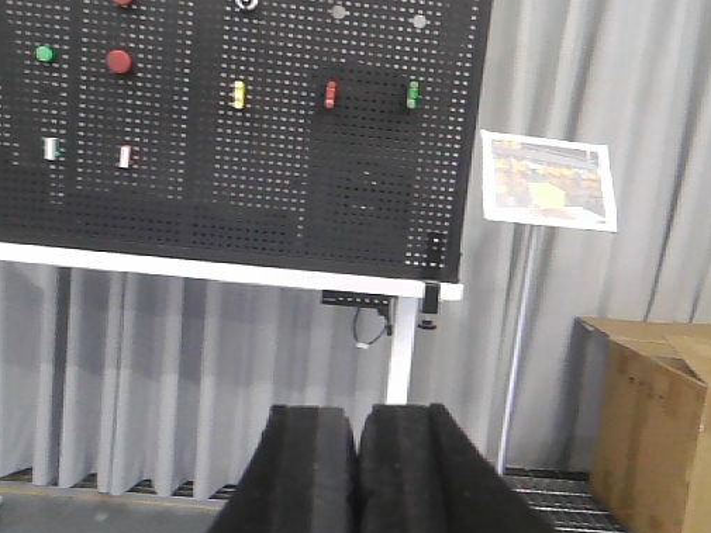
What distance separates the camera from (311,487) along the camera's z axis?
90mm

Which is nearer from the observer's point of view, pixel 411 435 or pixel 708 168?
pixel 411 435

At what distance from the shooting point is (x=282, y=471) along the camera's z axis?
0.308ft

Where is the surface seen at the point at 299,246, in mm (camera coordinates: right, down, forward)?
(-100, -35, 1229)

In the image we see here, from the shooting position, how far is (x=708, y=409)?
1.432 meters

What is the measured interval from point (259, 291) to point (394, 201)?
764mm

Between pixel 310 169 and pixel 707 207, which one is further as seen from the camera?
pixel 707 207

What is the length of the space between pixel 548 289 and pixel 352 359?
60.7 centimetres

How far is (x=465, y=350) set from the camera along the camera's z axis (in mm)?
1932

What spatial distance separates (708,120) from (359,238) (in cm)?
125.6

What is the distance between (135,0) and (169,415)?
1159mm

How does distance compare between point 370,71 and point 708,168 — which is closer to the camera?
point 370,71

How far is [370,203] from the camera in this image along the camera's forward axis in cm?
122.7

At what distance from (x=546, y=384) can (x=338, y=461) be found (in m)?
2.108

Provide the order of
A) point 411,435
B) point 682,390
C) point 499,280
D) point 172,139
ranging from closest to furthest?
point 411,435 < point 172,139 < point 682,390 < point 499,280

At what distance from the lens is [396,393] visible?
4.893ft

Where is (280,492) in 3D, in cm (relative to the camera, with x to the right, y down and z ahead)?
(-1.0, 2.9, 8.9)

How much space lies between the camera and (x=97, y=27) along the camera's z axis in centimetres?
115.6

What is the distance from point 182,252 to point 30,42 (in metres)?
0.419

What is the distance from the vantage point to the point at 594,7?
189.3cm

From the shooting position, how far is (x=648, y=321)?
6.811ft

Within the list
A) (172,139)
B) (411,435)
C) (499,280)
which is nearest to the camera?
(411,435)

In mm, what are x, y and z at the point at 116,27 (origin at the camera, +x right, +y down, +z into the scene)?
(-395, -395, 1157)
